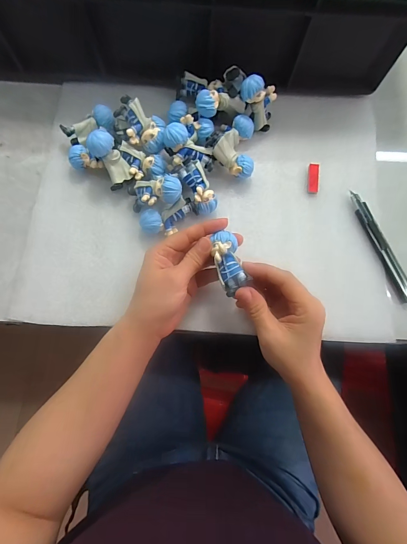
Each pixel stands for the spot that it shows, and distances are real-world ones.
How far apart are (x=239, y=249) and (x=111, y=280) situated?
5.80 inches

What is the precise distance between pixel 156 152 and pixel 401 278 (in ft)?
1.016

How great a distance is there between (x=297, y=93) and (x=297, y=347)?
33.1 centimetres

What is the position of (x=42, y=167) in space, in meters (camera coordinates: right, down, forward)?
(-0.197, -0.128, 0.357)

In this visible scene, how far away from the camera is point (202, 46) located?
1.087 ft

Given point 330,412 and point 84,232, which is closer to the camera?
point 330,412

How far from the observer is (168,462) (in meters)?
0.414

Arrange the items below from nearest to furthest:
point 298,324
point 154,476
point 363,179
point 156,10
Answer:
point 298,324, point 156,10, point 363,179, point 154,476

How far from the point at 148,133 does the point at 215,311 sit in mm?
209

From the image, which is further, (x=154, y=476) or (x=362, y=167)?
(x=154, y=476)

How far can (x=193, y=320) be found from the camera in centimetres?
30.9

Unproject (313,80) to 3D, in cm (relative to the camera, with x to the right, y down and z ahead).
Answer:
(14.1, -24.7, 37.6)

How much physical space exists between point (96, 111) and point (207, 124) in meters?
0.133

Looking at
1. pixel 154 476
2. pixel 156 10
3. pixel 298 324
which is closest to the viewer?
pixel 298 324

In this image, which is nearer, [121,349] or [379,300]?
[121,349]

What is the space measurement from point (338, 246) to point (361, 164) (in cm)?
11.8

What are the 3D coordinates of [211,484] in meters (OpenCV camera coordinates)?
(0.011, 0.292, 0.402)

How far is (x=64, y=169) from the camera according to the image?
351 mm

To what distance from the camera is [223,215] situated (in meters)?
0.346

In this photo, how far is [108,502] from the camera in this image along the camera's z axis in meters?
0.381

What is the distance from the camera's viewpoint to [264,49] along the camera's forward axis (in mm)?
340

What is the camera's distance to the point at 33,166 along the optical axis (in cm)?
35.8

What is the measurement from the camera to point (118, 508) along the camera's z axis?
38.1cm
